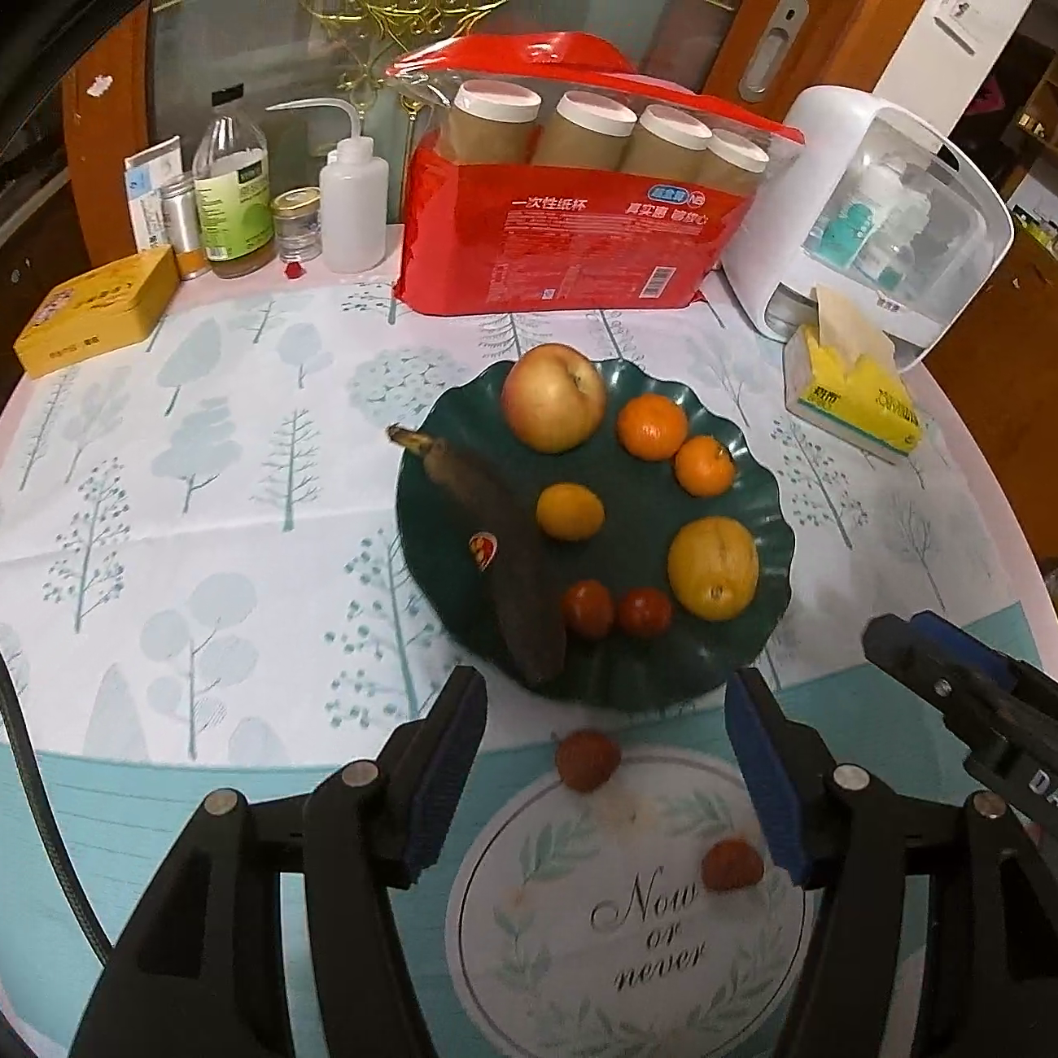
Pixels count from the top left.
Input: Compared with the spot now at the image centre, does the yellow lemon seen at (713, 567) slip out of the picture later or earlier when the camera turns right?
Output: later
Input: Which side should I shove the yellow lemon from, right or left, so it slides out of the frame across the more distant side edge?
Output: right
